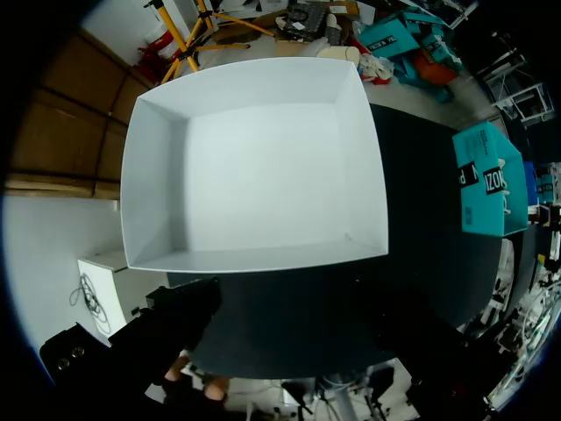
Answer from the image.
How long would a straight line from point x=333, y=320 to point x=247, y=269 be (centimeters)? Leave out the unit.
26.0
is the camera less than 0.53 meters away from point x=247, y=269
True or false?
true
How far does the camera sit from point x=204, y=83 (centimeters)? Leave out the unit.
23.1
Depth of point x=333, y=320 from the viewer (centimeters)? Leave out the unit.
34.8
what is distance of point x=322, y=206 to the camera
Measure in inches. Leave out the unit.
13.5
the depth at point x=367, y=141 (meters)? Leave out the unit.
0.224
